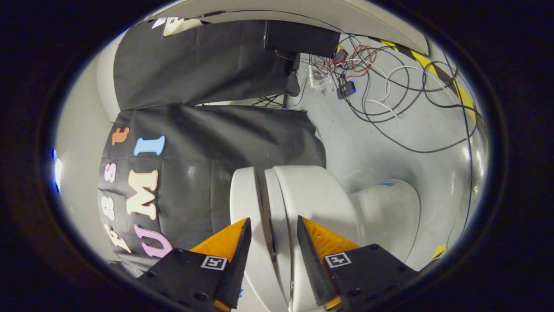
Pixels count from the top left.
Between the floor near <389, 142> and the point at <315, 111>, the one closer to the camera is the floor near <389, 142>.
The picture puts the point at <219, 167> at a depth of 84 centimeters.
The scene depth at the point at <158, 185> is 68 centimeters.
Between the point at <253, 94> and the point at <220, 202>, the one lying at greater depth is the point at <253, 94>.
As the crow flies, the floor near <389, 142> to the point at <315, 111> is 66 centimeters.
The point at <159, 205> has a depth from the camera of 63 centimeters.
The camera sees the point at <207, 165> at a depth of 83 centimeters.
